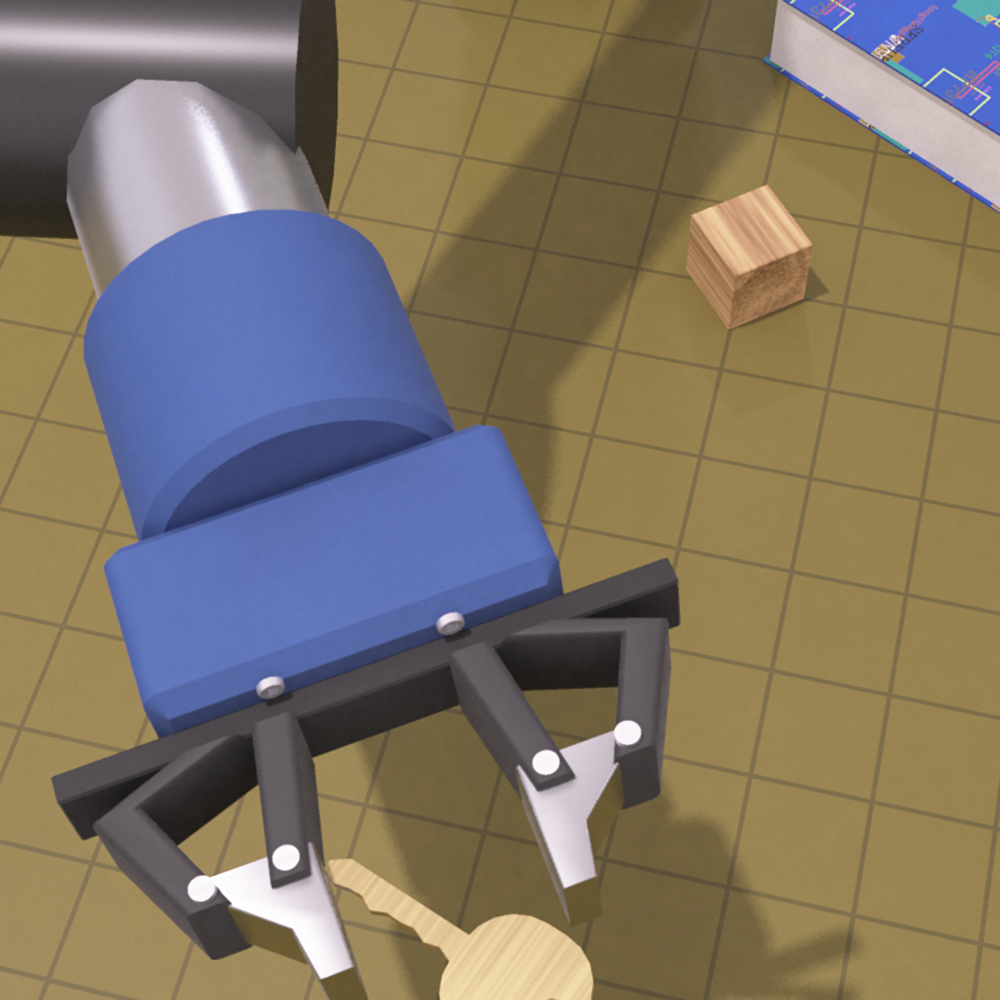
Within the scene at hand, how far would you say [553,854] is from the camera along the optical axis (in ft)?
1.144

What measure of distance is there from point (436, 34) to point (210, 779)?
407 mm

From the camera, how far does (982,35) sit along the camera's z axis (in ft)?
2.188

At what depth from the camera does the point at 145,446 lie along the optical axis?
389 millimetres

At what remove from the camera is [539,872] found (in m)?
0.548

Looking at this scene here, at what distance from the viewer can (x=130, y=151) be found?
1.404 feet

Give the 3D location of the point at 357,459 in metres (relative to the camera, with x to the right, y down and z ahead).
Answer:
(-0.027, -0.008, 0.390)

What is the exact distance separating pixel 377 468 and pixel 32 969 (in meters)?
0.219

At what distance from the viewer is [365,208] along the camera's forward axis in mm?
673

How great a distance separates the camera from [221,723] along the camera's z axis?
37.0cm

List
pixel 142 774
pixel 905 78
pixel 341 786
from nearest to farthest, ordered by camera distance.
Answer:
pixel 142 774, pixel 341 786, pixel 905 78

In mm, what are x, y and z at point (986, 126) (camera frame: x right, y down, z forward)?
(152, -117, 646)

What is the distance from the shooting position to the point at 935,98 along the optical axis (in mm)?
657

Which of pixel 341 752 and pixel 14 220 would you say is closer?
pixel 14 220

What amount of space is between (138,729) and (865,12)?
12.92 inches

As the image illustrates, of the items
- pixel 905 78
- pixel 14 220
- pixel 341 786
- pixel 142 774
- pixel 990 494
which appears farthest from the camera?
pixel 905 78

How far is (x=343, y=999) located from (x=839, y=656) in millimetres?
264

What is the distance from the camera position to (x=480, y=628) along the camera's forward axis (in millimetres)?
375

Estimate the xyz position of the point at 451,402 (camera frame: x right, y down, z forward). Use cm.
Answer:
(-1.5, -3.0, 63.1)

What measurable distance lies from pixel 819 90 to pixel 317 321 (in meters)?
0.353

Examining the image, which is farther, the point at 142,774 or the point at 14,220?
the point at 14,220

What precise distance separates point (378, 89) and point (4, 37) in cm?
27.4

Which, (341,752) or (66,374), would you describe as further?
(66,374)
